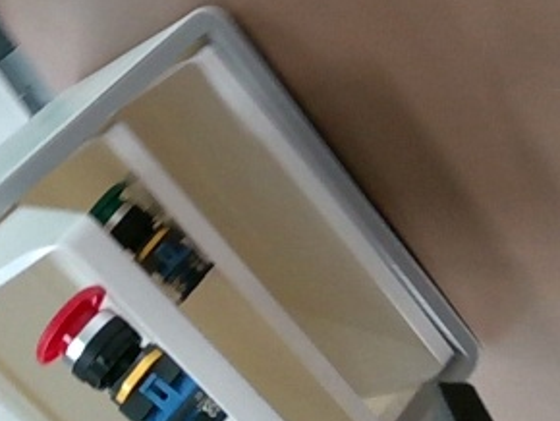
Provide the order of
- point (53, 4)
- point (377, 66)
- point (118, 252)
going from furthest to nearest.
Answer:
point (53, 4) > point (377, 66) > point (118, 252)

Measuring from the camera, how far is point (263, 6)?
1.220ft

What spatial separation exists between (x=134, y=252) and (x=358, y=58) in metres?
0.182

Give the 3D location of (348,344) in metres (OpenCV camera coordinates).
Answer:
(0.047, 0.091, 0.528)

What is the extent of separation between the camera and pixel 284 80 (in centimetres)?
41.2

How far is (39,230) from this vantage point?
0.270 m

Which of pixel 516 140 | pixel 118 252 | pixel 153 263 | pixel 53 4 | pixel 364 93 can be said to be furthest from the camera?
pixel 53 4

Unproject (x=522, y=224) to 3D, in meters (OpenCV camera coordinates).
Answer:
(0.112, 0.006, 0.353)

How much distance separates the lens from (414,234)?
438 millimetres

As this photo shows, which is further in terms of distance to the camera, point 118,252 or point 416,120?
point 416,120

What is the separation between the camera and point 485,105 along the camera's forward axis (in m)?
0.308

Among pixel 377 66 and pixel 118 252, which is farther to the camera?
pixel 377 66

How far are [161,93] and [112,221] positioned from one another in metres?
0.080

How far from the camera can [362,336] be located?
0.529 m

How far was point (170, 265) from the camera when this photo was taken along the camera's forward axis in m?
0.441

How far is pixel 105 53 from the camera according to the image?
1.933 feet

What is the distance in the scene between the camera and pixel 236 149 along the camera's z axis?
463 millimetres

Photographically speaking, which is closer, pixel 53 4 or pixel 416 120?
pixel 416 120

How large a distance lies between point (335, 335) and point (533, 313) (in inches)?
6.29

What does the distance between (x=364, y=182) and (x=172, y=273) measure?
0.123 metres

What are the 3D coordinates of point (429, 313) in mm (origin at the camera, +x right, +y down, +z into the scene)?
(91, 62, 468)

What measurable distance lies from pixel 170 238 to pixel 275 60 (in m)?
0.121

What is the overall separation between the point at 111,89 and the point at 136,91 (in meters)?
0.013
